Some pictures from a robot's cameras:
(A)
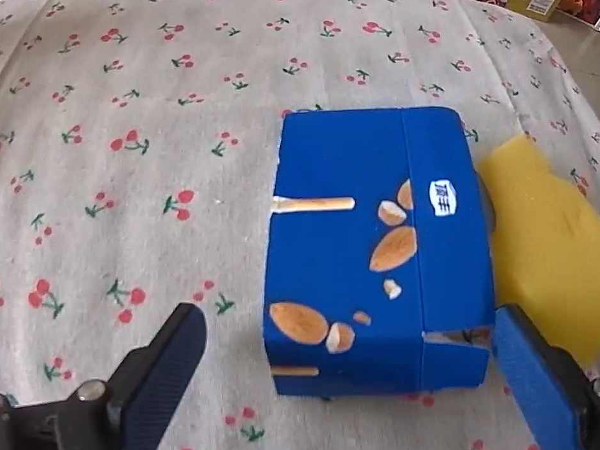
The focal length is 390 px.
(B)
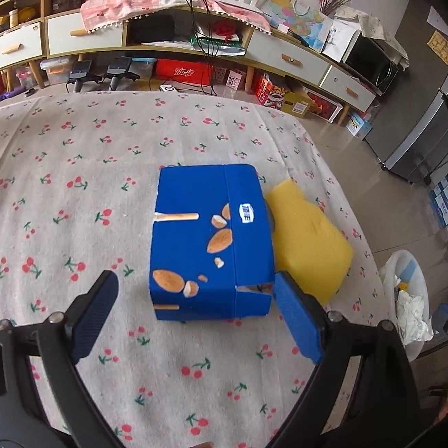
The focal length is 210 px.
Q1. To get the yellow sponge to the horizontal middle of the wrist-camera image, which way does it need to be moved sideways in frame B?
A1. left

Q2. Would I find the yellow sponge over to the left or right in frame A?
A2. right

